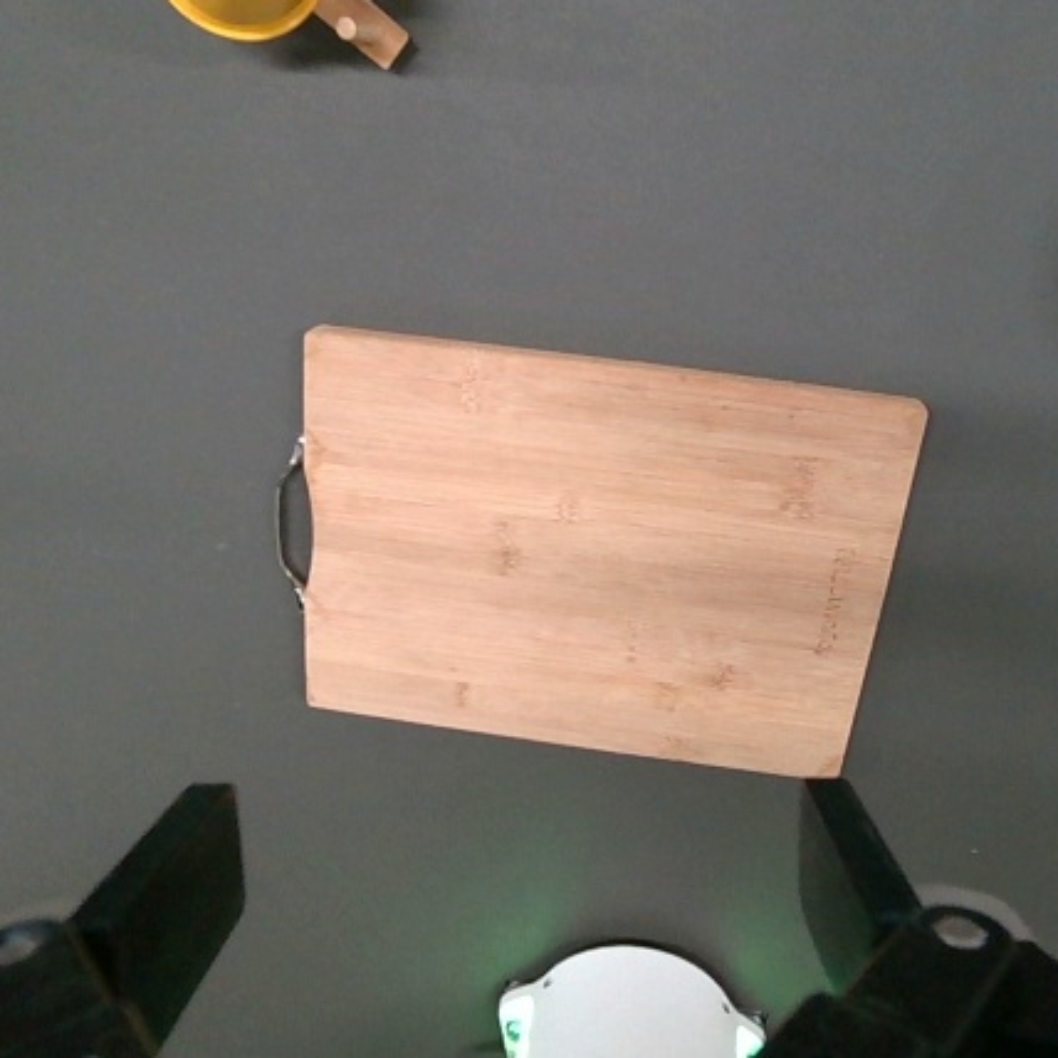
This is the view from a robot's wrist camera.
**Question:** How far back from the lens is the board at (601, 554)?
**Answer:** ~54.0 centimeters

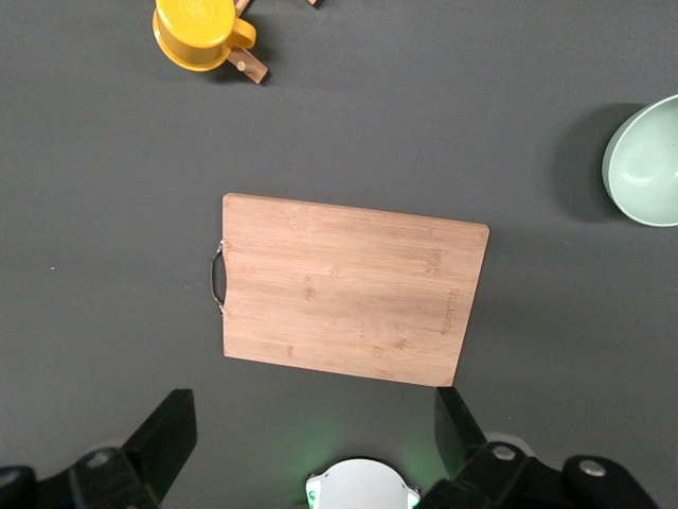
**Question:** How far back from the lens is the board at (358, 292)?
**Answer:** ~54.0 centimeters

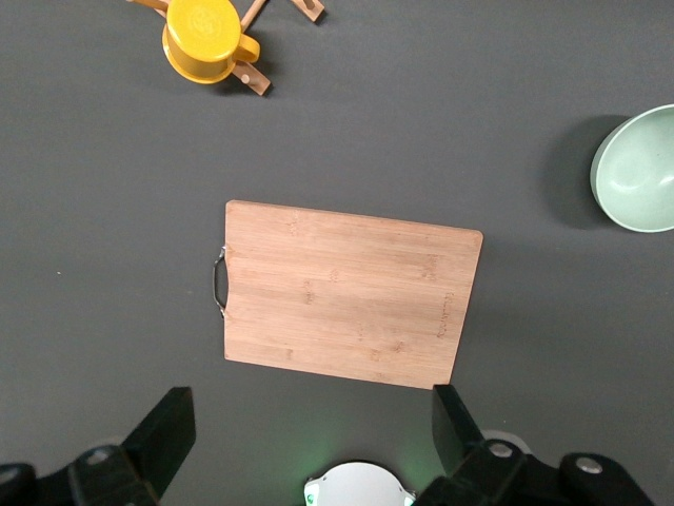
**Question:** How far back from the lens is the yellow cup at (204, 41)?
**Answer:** ~37.9 centimeters

